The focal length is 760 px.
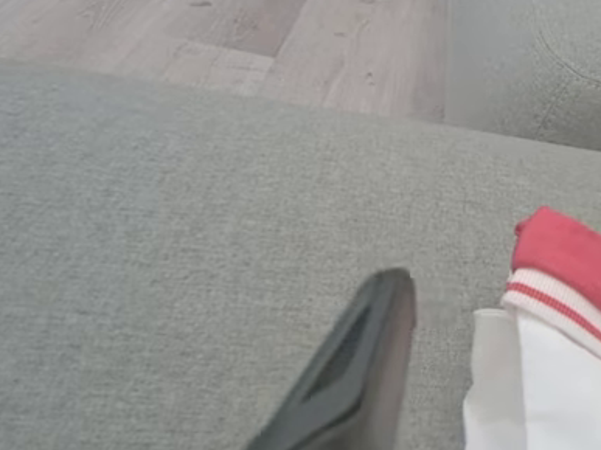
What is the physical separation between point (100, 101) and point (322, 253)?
0.144 metres

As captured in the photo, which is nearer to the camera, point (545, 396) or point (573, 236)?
point (545, 396)

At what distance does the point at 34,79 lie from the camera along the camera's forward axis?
1.260ft

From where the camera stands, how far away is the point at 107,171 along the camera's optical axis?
311mm

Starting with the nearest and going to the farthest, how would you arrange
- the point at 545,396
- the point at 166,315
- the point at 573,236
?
the point at 545,396
the point at 573,236
the point at 166,315

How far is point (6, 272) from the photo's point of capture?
261 millimetres

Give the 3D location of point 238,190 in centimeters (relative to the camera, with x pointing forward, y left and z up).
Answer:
(30.3, 2.1, 1.3)

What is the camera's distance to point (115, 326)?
9.48 inches

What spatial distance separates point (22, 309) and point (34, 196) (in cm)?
5.9

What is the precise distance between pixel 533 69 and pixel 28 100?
35.8 centimetres

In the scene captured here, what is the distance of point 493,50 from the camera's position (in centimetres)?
65.4

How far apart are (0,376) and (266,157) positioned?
136 mm

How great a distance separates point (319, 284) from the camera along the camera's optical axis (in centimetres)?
25.7

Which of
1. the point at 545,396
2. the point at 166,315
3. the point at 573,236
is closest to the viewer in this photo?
the point at 545,396

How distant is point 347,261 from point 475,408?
8.2cm

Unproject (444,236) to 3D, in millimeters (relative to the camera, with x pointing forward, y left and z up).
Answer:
(283, -52, -4)

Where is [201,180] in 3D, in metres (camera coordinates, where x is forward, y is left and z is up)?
(0.308, 0.034, 0.016)

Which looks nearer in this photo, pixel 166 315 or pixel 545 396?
pixel 545 396

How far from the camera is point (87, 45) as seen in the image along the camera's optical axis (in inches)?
47.30

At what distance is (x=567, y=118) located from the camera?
53.9cm

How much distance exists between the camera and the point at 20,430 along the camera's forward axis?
0.692 feet

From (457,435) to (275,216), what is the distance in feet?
0.374
